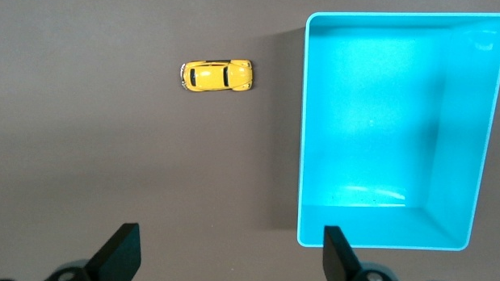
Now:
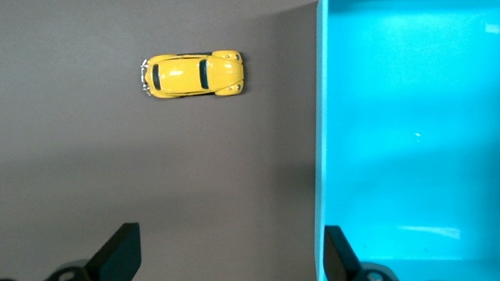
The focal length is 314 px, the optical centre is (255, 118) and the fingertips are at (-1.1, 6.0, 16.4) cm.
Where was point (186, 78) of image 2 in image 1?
[213, 78]
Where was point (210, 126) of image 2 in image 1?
[227, 111]
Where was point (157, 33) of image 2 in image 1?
[191, 44]
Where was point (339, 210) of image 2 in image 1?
[314, 173]
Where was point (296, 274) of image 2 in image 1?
[283, 216]
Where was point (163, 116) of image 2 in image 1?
[194, 103]
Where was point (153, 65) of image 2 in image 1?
[190, 68]
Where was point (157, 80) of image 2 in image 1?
[193, 79]
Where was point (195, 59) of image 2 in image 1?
[220, 66]
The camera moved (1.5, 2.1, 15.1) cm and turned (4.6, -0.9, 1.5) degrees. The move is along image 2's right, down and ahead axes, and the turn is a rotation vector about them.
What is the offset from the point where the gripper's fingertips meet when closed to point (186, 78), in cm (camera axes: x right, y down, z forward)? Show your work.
Match in image 1: (213, 78)
Lens distortion: small
Without the rotation = (213, 78) rotated by (-4.6, 0.9, -1.5) degrees = (218, 105)
Parallax in x = 218 - 186 = 32 px
Pixels from centre = 218 - 255 = -37 px
Depth = (focal length × move right - pixels from centre × move ahead) / parallax = (314 × 1.5 - (-37) × 15.1) / 32 = (471 - (-558.7)) / 32 = 1029.7 / 32 = 32.2 cm
Right of the camera = (x - centre x) × depth / focal length = (186 - 255) × 32.2 / 314 = -7.1 cm
Down from the camera = (y - centre y) × depth / focal length = (78 - 118) × 32.2 / 314 = -4.1 cm
From the fingertips = (right, down, depth) - fingertips = (-7.1, -4.1, 32.2) - (-1.1, 6.0, 16.4) = (-6.0, -10.1, 15.8) cm
Would closing now pinch that exact spot? no
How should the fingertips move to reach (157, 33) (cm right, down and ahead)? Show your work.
Match in image 1: (191, 44)
Lens distortion: small
Without the rotation = (191, 44) rotated by (-4.6, 0.9, -1.5) degrees = (196, 72)
Parallax in x = 196 - 157 = 39 px
Pixels from centre = 196 - 255 = -59 px
Depth = (focal length × move right - pixels from centre × move ahead) / parallax = (314 × 1.5 - (-59) × 15.1) / 39 = (471 - (-890.9)) / 39 = 1361.9 / 39 = 34.9 cm
Right of the camera = (x - centre x) × depth / focal length = (157 - 255) × 34.9 / 314 = -10.9 cm
Down from the camera = (y - centre y) × depth / focal length = (33 - 118) × 34.9 / 314 = -9.4 cm
From the fingertips = (right, down, depth) - fingertips = (-10.9, -9.4, 34.9) - (-1.1, 6.0, 16.4) = (-9.8, -15.4, 18.5) cm
Would closing now pinch that exact spot? no
